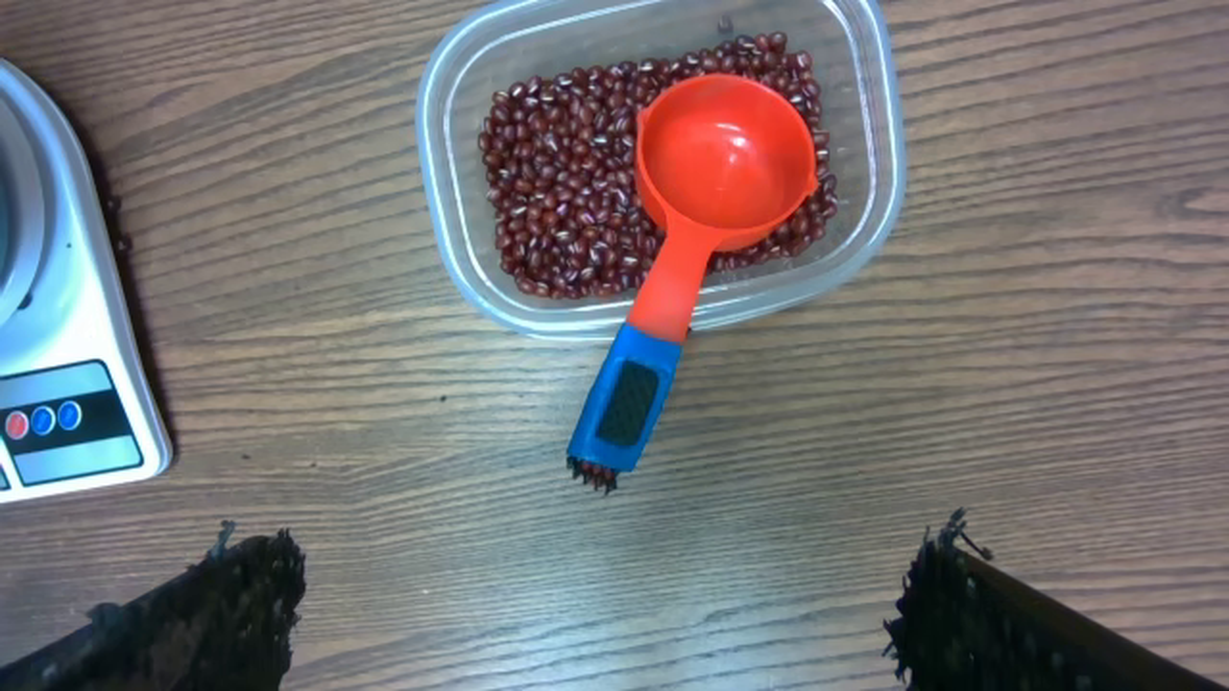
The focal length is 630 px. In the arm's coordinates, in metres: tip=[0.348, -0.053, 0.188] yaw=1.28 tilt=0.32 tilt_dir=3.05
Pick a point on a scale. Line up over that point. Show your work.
Scale: pixel (83, 432)
Where the gripper would land: (632, 411)
Error right in the image ≈ -0.269 m
Error up in the image ≈ -0.035 m
Image right, in the arm's axes = (cos(yaw), sin(yaw)) = (cos(1.28), sin(1.28)) = (0.287, 0.958)
Image up, in the arm's axes = (-sin(yaw), cos(yaw)) = (-0.958, 0.287)
Move = error right × image right + error up × image up = -0.269 × (0.287, 0.958) + (-0.035) × (-0.958, 0.287) = (-0.044, -0.268) m
New position = tip + move = (0.348, -0.053) + (-0.044, -0.268) = (0.304, -0.321) m
Distance to move = √((-0.044)² + (-0.268)²) = 0.272 m
Lined up already (within 0.02 m)? 0.272 ≥ 0.02, so no
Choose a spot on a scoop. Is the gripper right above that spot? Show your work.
Scoop: pixel (722, 142)
Where the gripper would land: (632, 411)
Error right in the image ≈ 0.032 m
Error up in the image ≈ 0.094 m
Image right, in the arm's axes = (cos(yaw), sin(yaw)) = (cos(1.28), sin(1.28)) = (0.287, 0.958)
Image up, in the arm's axes = (-sin(yaw), cos(yaw)) = (-0.958, 0.287)
Move = error right × image right + error up × image up = 0.032 × (0.287, 0.958) + 0.094 × (-0.958, 0.287) = (-0.081, 0.058) m
New position = tip + move = (0.348, -0.053) + (-0.081, 0.058) = (0.267, 0.005) m
Distance to move = √((-0.081)² + 0.058²) = 0.100 m
Lined up (within 0.02 m)? 0.100 ≥ 0.02, so no
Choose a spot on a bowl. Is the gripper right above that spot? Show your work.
Bowl: pixel (530, 37)
Where the gripper would land: (632, 411)
Error right in the image ≈ -0.038 m
Error up in the image ≈ 0.126 m
Image right, in the arm's axes = (cos(yaw), sin(yaw)) = (cos(1.28), sin(1.28)) = (0.287, 0.958)
Image up, in the arm's axes = (-sin(yaw), cos(yaw)) = (-0.958, 0.287)
Move = error right × image right + error up × image up = -0.038 × (0.287, 0.958) + 0.126 × (-0.958, 0.287) = (-0.132, 0.000) m
New position = tip + move = (0.348, -0.053) + (-0.132, 0.000) = (0.216, -0.053) m
Distance to move = √((-0.132)² + 0.000²) = 0.132 m
Lined up (within 0.02 m)? 0.132 ≥ 0.02, so no
